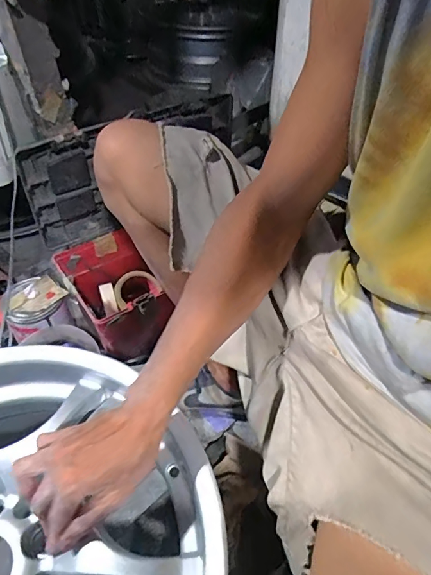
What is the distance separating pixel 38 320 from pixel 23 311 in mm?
28

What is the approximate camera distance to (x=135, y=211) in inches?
20.88

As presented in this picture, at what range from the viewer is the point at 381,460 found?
341 millimetres

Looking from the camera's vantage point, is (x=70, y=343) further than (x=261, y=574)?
Yes

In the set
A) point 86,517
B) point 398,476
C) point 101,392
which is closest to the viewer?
point 398,476

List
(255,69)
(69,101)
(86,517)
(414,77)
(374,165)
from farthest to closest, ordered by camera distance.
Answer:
1. (255,69)
2. (69,101)
3. (86,517)
4. (374,165)
5. (414,77)

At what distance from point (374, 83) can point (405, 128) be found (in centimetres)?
3.2

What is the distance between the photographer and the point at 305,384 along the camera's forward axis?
0.418 meters

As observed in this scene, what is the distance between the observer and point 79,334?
73.4 centimetres

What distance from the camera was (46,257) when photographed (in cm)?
89.0

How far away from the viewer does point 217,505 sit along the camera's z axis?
0.392 m

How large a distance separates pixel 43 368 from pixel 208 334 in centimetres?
25.4

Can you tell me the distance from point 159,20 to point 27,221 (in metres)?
0.795

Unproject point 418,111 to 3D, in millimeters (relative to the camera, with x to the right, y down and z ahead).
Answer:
(117, -101, 238)

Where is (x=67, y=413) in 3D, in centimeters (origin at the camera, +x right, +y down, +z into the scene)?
(-16.8, 14.4, 47.1)

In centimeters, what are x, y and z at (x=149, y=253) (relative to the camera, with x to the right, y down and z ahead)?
(-9.1, -4.8, 57.4)

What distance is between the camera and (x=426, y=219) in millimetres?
251

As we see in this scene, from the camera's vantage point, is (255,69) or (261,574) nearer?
(261,574)

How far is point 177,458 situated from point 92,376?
0.146m

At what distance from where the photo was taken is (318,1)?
26.0 centimetres

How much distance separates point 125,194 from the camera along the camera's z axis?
51.5cm

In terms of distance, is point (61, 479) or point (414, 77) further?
point (61, 479)

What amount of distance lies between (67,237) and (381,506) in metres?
0.652
